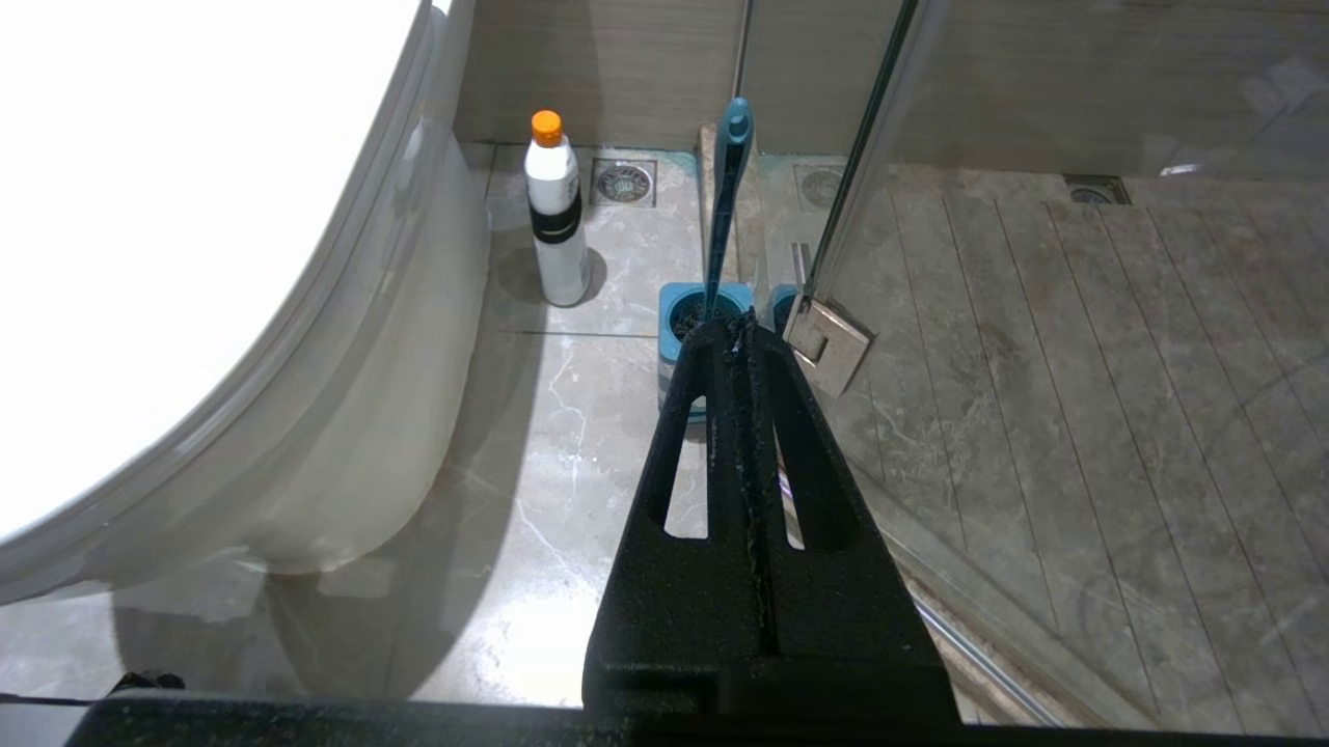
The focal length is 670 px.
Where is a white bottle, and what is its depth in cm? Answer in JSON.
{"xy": [551, 159], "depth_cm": 67.5}
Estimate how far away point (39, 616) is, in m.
0.641
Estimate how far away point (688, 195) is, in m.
0.956
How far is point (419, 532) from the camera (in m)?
0.698
